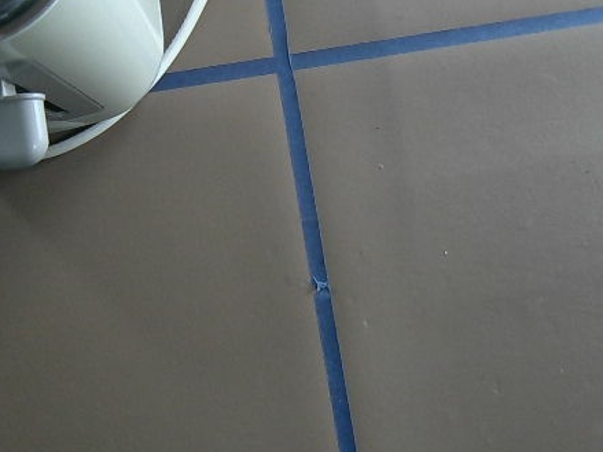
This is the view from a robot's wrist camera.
Tell me how far into the scene the surface at column 559, row 357 sits, measured from the camera. Answer in mm. Answer: 386mm
What's the length of the vector from the surface at column 491, row 269 to the surface at column 427, row 275 (mm)? Answer: 38mm
Find the depth of the surface at column 491, row 269. Answer in mm. Answer: 384mm
Depth to the surface at column 217, row 68, please. Answer in mm. Answer: 376mm
Looking at this photo, what's the depth of the surface at column 94, row 410 (mm)? Answer: 374mm
